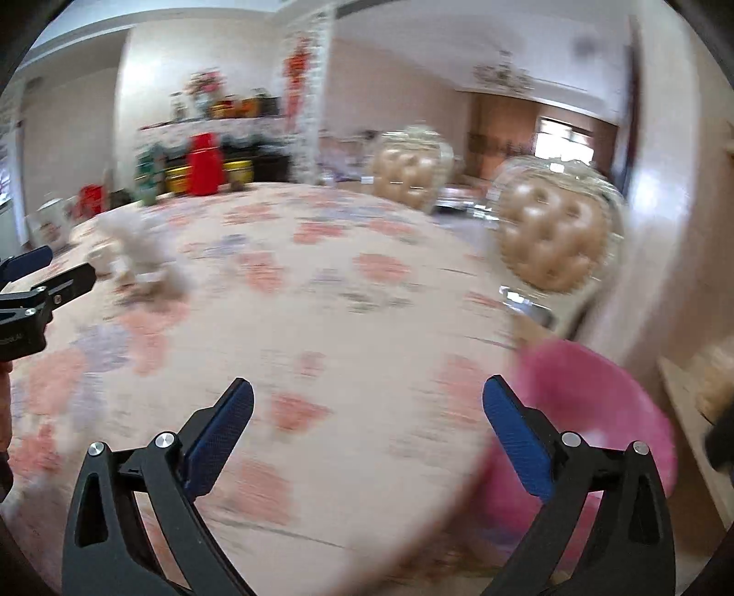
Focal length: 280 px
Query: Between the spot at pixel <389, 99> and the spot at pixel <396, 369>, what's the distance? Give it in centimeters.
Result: Roughly 451.0 cm.
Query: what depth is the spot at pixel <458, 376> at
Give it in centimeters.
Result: Roughly 25.3 cm.
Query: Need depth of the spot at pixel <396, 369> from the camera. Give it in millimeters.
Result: Roughly 253 mm.
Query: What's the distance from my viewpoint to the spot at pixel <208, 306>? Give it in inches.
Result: Roughly 11.9 in.
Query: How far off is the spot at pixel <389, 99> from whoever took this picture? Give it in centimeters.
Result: Roughly 347.5 cm.
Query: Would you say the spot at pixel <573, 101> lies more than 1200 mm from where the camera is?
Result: Yep.
